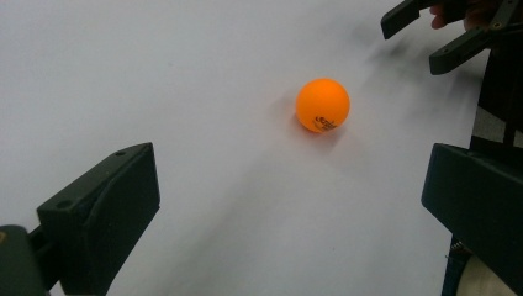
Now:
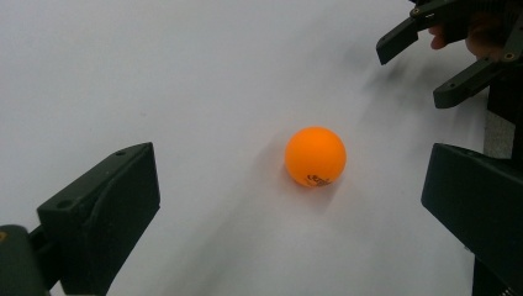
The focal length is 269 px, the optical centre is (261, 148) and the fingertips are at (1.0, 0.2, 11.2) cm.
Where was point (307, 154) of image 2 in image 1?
[316, 99]
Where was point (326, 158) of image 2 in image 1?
[332, 104]
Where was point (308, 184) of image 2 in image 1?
[316, 127]
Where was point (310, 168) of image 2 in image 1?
[318, 111]
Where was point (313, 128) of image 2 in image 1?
[322, 80]
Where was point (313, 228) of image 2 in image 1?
[318, 166]
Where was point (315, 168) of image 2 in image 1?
[322, 111]
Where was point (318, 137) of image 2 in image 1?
[327, 86]
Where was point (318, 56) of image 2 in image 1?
[328, 31]
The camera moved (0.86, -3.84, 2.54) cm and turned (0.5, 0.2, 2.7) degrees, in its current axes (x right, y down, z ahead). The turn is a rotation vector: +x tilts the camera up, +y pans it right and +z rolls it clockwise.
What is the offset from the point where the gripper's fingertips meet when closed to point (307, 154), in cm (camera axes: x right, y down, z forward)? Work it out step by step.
Match in image 1: (316, 99)
Lens distortion: small
Corrected for the turn = (316, 99) rotated by (-0.5, -0.2, -2.7) degrees = (313, 99)
Shift in y = 99 - 154 = -55 px
Pixels from centre = 99 - 148 = -49 px
Depth = (focal length * move down - pixels from centre * move ahead) / shift = (269 * (-3.84) - (-49) * 2.54) / (-55) = (-1032.96 - (-124.46)) / (-55) = -908.5 / (-55) = 16.5 cm
Right of the camera = (x - centre x) * depth / focal length = (307 - 261) * 16.5 / 269 = 2.8 cm
Down from the camera = (y - centre y) * depth / focal length = (154 - 148) * 16.5 / 269 = 0.4 cm
Offset = (right, down, depth) - fingertips = (2.8, 0.4, 16.5) - (1.0, 0.2, 11.2) = (1.8, 0.2, 5.3) cm
Is that point where the fingertips would close? no
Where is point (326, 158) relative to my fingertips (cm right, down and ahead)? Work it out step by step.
Match in image 1: (332, 104)
Lens distortion: small
Corrected for the turn = (332, 104) rotated by (-0.5, -0.2, -2.7) degrees = (329, 103)
Shift in y = 103 - 158 = -55 px
Pixels from centre = 103 - 148 = -45 px
Depth = (focal length * move down - pixels from centre * move ahead) / shift = (269 * (-3.84) - (-45) * 2.54) / (-55) = (-1032.96 - (-114.3)) / (-55) = -918.66 / (-55) = 16.7 cm
Right of the camera = (x - centre x) * depth / focal length = (326 - 261) * 16.7 / 269 = 4.0 cm
Down from the camera = (y - centre y) * depth / focal length = (158 - 148) * 16.7 / 269 = 0.6 cm
Offset = (right, down, depth) - fingertips = (4.0, 0.6, 16.7) - (1.0, 0.2, 11.2) = (3.0, 0.4, 5.5) cm
Is that point where the fingertips would close? no
